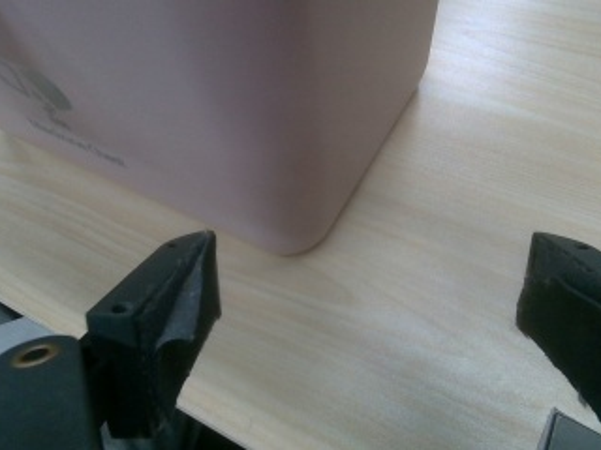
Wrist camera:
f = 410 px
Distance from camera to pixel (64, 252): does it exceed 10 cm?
Yes.
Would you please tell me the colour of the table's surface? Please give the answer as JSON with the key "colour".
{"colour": "light beige"}
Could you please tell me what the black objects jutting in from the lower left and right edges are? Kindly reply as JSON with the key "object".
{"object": "gripper fingers"}
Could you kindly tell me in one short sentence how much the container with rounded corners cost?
I'm sorry, but its price can't be told from the photo.
